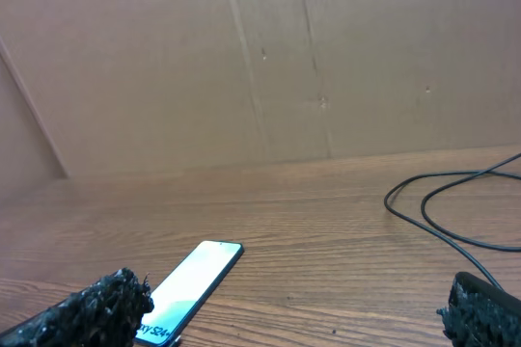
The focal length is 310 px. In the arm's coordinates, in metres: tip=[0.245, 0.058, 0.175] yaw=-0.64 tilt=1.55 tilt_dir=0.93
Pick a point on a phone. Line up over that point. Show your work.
Phone: pixel (187, 287)
Spot straight below the gripper: below the image
Gap right in the image ≈ -0.174 m
Gap up in the image ≈ 0.206 m
Image right, in the arm's axes = (cos(yaw), sin(yaw)) = (cos(-0.64), sin(-0.64)) = (0.802, -0.597)
Image up, in the arm's axes = (-sin(yaw), cos(yaw)) = (0.597, 0.802)
Move = gap right × image right + gap up × image up = -0.174 × (0.802, -0.597) + 0.206 × (0.597, 0.802) = (-0.017, 0.269) m
Target = tip + move = (0.245, 0.058) + (-0.017, 0.269) = (0.228, 0.327) m
Length of the move = √((-0.017)² + 0.269²) = 0.270 m
Lined up before moving (within 0.02 m)? 0.270 ≥ 0.02, so no
